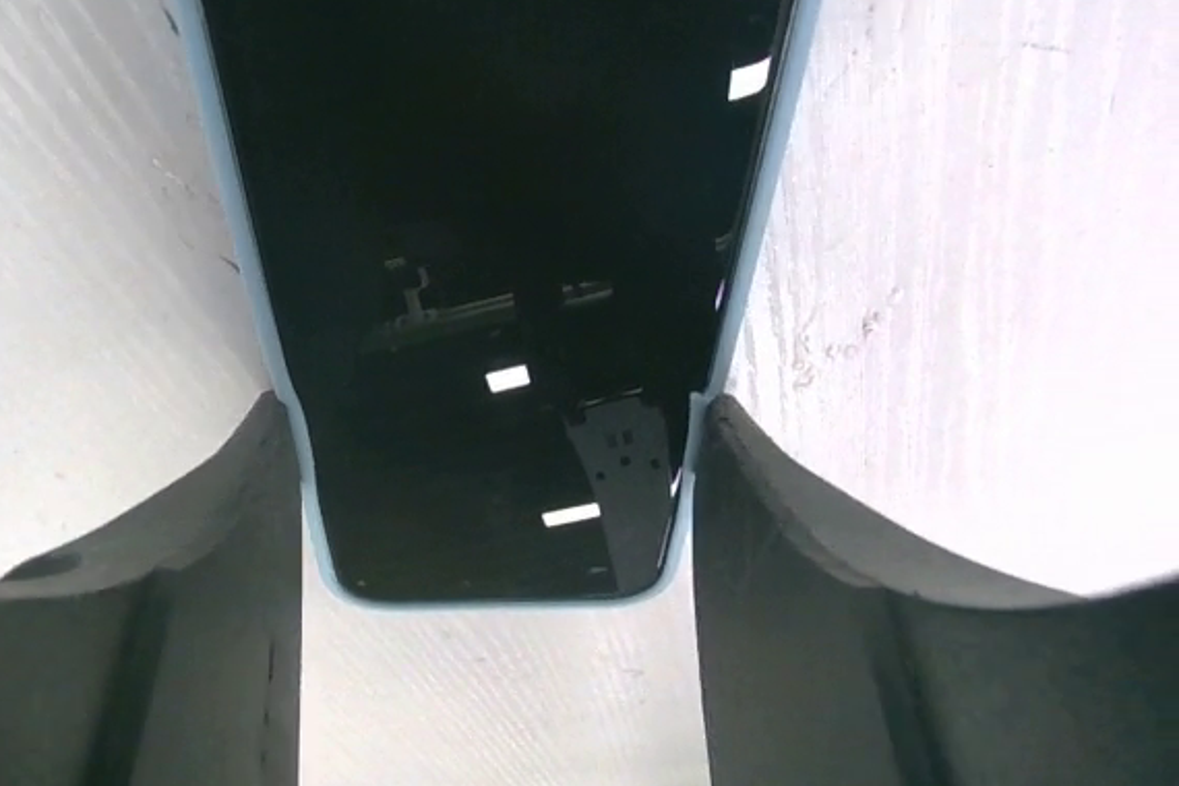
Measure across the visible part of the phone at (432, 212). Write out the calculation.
Physical size ≈ 7.4 cm
Edges: (228, 212), (768, 212)
Apparent size = 768 - 228 = 540 px
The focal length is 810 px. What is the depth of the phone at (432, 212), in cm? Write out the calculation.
Distance = focal length × physical size / apparent size = 810 × 7.4 / 540 = 11.1 cm
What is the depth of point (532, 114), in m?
0.100
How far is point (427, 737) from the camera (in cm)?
24.9
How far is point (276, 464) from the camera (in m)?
0.113
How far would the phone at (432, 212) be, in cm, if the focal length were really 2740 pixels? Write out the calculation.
Distance = focal length × physical size / apparent size = 2740 × 7.4 / 540 = 37.5 cm
